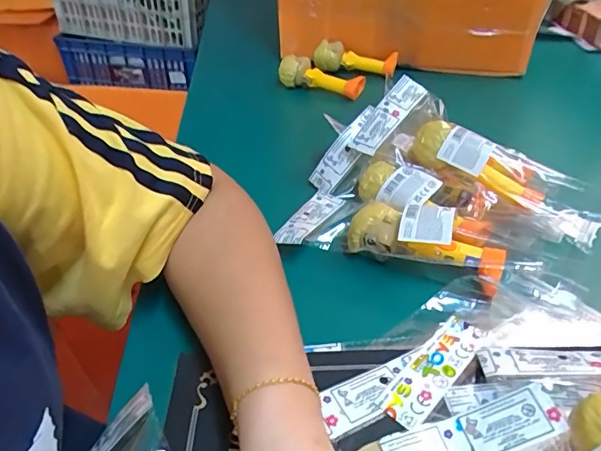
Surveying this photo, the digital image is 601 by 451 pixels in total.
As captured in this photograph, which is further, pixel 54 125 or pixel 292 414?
pixel 54 125

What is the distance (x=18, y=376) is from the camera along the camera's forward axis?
22.2 cm

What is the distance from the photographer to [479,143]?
1.424 feet

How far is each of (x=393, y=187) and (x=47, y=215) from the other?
0.942 feet

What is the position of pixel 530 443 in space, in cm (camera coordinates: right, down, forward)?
(12.5, 11.9, 26.5)

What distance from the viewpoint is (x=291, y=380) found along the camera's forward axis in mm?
240

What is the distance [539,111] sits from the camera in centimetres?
102.9

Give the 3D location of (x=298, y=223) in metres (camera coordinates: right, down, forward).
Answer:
(-0.002, -0.002, 0.424)

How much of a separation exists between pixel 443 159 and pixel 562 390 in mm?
214

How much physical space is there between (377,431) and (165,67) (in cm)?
208.3

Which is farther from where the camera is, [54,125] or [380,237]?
[380,237]

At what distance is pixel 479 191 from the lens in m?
0.448

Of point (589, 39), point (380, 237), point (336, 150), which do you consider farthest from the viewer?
point (589, 39)

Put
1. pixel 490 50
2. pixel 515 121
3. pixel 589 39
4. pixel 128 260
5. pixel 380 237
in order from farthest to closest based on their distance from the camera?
pixel 515 121, pixel 589 39, pixel 490 50, pixel 380 237, pixel 128 260

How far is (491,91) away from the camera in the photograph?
1079 mm

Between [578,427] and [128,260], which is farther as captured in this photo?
[128,260]

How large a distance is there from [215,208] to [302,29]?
0.546m

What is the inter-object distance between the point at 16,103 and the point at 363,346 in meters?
0.257

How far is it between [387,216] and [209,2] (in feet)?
6.383

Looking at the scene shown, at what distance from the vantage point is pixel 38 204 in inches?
10.02

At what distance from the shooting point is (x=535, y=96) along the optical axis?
1009 mm

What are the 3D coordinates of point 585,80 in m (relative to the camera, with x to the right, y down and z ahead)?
(0.527, -0.268, 0.902)

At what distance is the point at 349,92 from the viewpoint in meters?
0.698
